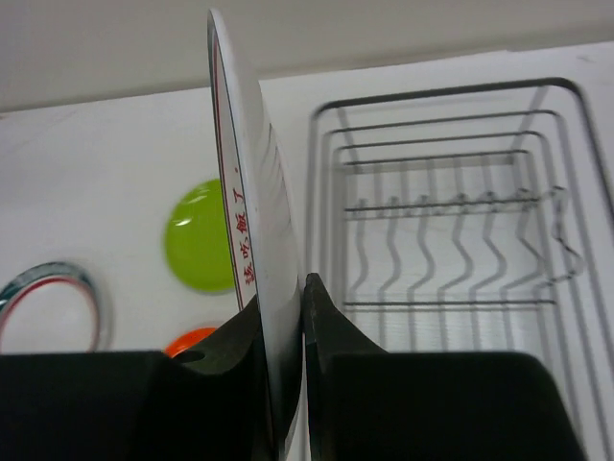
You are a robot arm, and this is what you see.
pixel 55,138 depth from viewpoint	618 millimeters
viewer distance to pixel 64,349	478 millimeters
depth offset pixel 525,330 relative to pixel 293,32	-115 millimeters
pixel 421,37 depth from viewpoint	494 millimeters
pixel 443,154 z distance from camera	462 millimeters
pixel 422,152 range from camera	469 millimeters
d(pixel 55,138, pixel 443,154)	607 millimeters
